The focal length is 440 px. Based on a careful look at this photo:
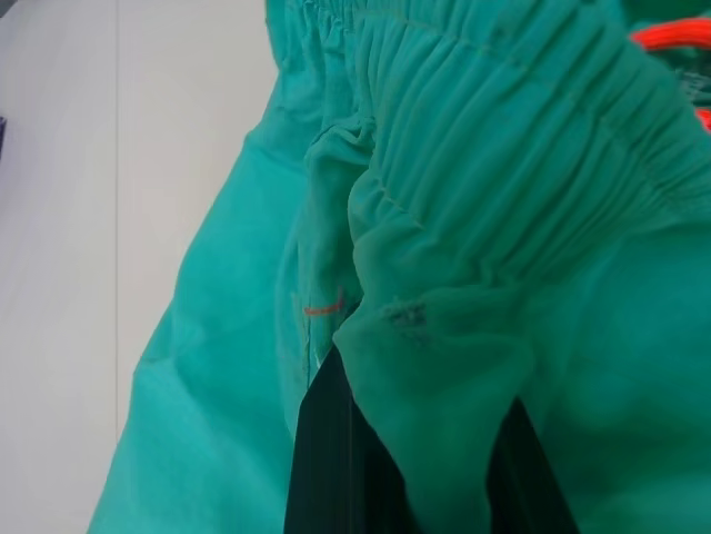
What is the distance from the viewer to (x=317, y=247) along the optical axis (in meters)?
0.090

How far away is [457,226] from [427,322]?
0.58 inches

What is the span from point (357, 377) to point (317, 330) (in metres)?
0.029

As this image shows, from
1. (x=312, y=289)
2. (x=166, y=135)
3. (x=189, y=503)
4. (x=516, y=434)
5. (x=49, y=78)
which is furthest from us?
(x=49, y=78)

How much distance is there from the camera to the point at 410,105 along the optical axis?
0.067m

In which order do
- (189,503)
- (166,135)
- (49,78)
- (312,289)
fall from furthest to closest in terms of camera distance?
(49,78) → (166,135) → (189,503) → (312,289)

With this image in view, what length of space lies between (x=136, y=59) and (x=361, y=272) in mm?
345

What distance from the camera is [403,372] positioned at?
0.060 metres

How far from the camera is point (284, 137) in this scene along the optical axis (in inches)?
5.94

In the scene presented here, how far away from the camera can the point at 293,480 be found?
5.7cm

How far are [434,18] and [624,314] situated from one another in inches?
2.40

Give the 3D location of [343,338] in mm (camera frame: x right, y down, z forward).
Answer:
(-2, 10, 62)

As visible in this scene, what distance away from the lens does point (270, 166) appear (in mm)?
157

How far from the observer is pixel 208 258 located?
16.0 cm

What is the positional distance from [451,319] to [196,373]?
0.108 meters

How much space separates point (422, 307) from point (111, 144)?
325 millimetres

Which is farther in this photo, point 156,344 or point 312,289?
point 156,344

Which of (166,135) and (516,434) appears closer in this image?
(516,434)

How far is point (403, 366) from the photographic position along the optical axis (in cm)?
6.0

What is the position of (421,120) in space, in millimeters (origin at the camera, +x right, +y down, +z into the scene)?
(10, -22, 65)

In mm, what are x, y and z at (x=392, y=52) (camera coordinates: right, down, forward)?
(6, -36, 73)

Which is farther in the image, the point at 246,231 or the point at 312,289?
the point at 246,231

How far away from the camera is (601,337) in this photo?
80 mm
